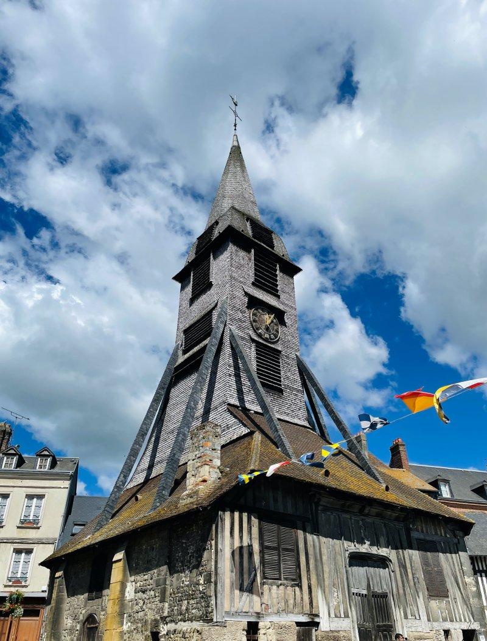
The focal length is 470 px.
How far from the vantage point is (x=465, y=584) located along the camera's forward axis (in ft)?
43.4

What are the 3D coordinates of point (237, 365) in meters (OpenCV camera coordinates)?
(-0.19, 1.50, 15.79)

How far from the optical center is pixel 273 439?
43.6 feet

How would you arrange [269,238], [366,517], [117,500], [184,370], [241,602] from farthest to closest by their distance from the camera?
[269,238] → [184,370] → [117,500] → [366,517] → [241,602]

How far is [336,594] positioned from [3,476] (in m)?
16.5

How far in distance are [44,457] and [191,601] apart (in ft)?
50.6

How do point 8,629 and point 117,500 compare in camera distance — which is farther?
point 8,629

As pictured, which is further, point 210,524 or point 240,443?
point 240,443

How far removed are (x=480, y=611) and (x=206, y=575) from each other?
28.7 feet

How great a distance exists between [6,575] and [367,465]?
15.5 meters

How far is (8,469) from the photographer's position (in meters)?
21.2

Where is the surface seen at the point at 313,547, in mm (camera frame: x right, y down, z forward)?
(1577, 5130, 10672)

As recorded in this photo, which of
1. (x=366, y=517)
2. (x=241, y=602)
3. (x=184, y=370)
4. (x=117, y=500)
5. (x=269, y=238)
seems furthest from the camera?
(x=269, y=238)

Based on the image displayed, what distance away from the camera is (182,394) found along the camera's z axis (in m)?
17.3

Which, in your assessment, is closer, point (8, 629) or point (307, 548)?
point (307, 548)

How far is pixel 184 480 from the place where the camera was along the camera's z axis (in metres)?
12.8

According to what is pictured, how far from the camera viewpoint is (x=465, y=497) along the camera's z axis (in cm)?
2495

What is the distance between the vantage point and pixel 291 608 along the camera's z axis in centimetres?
975

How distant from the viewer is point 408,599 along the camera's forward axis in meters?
11.8

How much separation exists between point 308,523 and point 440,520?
5.27 meters

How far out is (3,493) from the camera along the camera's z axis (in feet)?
68.2

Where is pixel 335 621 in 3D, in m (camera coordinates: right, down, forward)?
(1.99, 6.53, 10.23)

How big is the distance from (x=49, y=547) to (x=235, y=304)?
43.7ft
